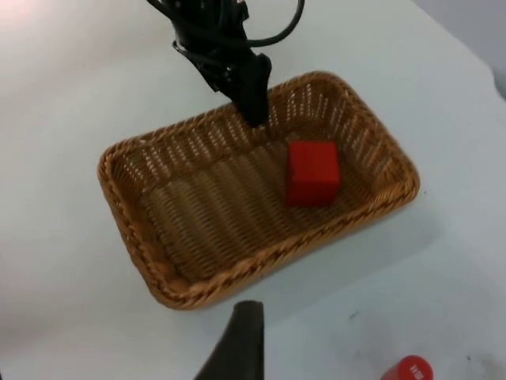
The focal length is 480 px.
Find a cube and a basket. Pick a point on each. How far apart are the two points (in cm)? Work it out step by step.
Cube: pixel (314, 171), depth ≈ 48.8 cm
Basket: pixel (111, 199), depth ≈ 46.5 cm
Offset in the image plane ≈ 20.0 cm
Depth offset = 48.8 - 46.5 = 2.3 cm
Total distance = √(offset in the image plane² + depth offset²) = √(20.0² + 2.3²) = 20.1 cm
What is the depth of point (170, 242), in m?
0.501
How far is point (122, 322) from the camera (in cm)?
46.5
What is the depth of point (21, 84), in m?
0.617
